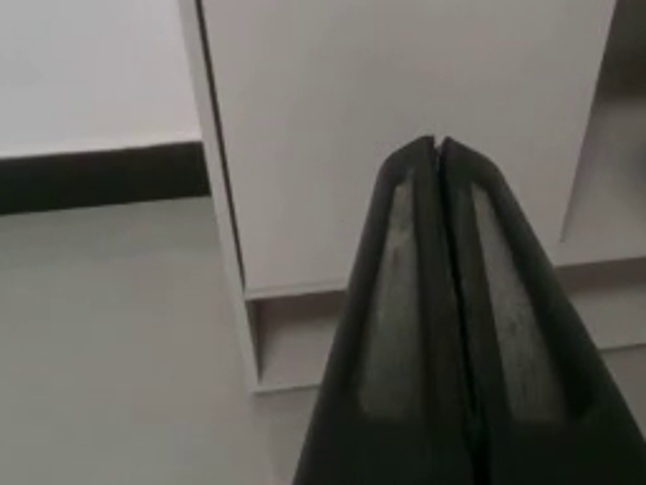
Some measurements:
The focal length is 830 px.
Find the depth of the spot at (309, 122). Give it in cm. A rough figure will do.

54cm.

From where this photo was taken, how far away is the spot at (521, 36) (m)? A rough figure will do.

0.51m, roughly.

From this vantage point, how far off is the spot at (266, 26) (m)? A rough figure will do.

About 0.48m from the camera.

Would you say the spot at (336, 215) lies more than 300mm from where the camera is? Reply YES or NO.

YES

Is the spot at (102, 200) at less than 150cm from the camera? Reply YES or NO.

YES

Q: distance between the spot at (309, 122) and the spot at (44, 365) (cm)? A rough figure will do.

41cm or so.

